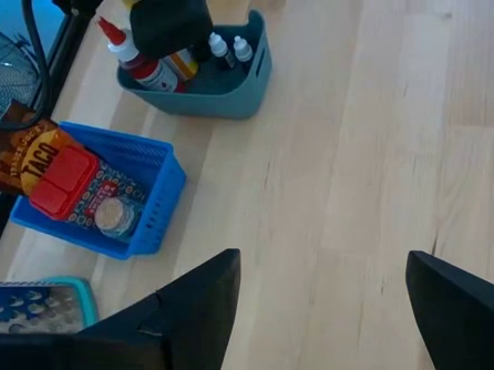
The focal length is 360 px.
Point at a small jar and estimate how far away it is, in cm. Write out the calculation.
Pixel: (116, 216)
Edges: (97, 210), (137, 224)
Size in pixels = sqrt((137 - 97)**2 + (224 - 210)**2) = 42 px
True size ~ 3.7 cm
Distance = focal length * true size / size in pixels = 360 * 3.7 / 42 = 31.7 cm
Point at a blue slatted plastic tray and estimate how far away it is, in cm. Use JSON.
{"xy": [139, 155], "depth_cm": 37.4}
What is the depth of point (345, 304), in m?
0.310
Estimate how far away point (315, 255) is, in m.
0.329
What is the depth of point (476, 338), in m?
0.072
